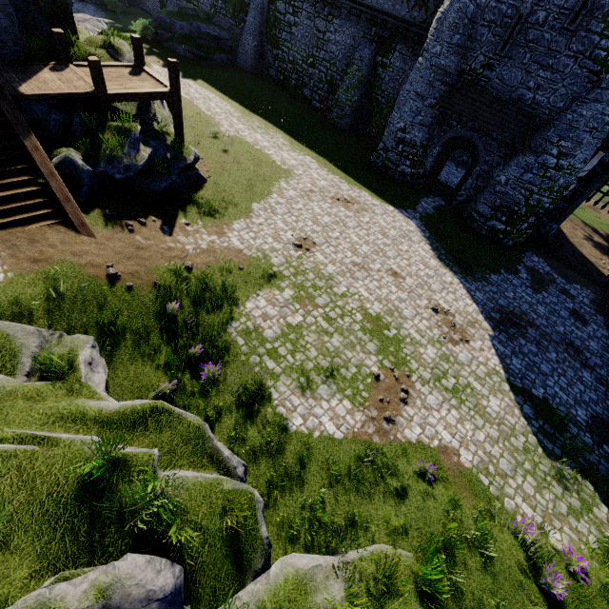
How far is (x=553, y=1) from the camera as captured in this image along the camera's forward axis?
47.8ft

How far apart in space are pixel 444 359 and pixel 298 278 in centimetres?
677

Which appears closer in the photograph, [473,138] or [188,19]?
[473,138]

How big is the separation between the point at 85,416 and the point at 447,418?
1036 cm

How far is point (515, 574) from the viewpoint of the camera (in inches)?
294

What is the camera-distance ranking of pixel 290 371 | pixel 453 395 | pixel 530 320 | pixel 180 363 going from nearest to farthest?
1. pixel 180 363
2. pixel 290 371
3. pixel 453 395
4. pixel 530 320

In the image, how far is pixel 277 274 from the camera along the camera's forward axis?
13.0 metres

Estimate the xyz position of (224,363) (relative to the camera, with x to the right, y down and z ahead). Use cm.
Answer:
(-261, 193, 989)

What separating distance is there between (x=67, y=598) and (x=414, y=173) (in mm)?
25292

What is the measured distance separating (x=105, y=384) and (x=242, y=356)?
386 centimetres

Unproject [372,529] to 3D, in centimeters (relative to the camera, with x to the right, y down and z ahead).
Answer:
(171, 565, 765)

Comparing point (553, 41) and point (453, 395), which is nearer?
point (453, 395)

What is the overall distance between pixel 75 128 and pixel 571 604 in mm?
20618

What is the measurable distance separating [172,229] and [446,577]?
1411 cm

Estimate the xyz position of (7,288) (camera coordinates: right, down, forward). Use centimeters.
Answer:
(-764, -40, 782)

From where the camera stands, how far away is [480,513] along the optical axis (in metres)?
8.15

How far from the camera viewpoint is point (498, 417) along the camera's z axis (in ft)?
35.6

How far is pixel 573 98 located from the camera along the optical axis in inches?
611

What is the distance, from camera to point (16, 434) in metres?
5.29

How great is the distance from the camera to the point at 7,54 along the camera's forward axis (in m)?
10.9

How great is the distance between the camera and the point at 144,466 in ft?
18.4

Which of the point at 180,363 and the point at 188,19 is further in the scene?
the point at 188,19

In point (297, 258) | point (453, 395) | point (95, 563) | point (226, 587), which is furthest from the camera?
point (297, 258)
